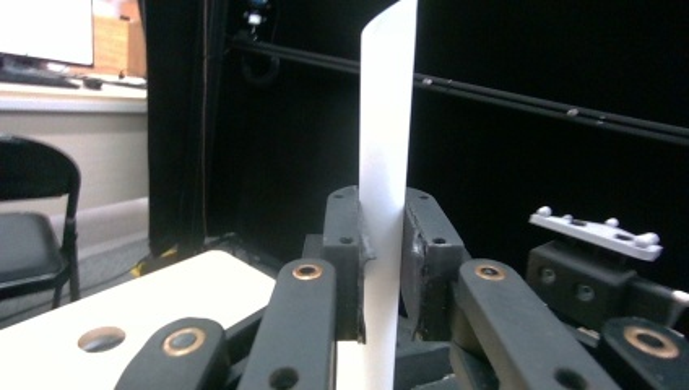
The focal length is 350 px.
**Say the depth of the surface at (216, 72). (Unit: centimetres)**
approximately 146.2 cm

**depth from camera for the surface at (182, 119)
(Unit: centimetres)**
approximately 143.4 cm

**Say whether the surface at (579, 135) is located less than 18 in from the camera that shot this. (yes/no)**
no

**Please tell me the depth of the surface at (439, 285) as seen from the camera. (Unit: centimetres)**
approximately 8.3 cm

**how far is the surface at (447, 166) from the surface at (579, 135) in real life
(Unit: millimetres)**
approximately 374 mm

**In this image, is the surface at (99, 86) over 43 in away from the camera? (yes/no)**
yes

